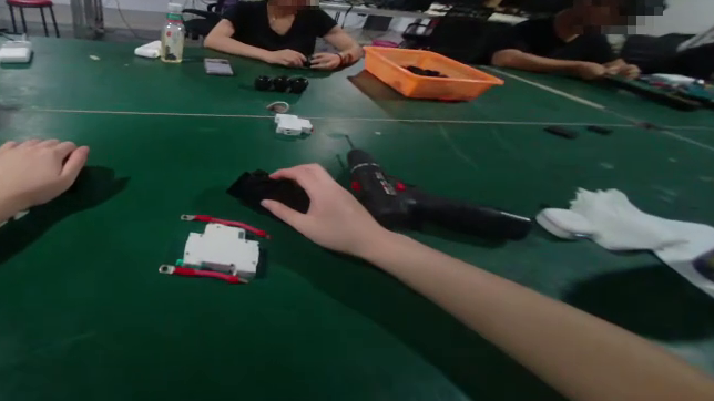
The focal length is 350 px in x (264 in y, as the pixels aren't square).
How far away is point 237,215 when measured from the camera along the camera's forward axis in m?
0.425

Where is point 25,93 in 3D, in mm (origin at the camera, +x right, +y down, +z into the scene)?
(-639, -260, 483)

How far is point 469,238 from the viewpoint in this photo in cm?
52.9

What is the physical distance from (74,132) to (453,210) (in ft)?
1.926

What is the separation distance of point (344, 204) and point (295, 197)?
0.172 feet

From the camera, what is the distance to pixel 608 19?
173.6 centimetres

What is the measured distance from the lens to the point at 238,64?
2.927 feet

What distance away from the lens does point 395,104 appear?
95.2 centimetres

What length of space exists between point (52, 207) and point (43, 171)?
6.7 centimetres

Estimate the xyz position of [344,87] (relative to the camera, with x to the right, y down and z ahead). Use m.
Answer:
(-0.016, -0.405, 0.961)

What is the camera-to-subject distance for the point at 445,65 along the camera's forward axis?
1.185 metres

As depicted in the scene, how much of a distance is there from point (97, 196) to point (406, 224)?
383mm

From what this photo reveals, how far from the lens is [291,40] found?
48.85 inches

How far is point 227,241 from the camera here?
0.381 metres

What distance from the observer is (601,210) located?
0.676 metres

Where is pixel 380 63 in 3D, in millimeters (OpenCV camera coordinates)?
(91, -546, 1070)

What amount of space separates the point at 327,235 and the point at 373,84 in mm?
828
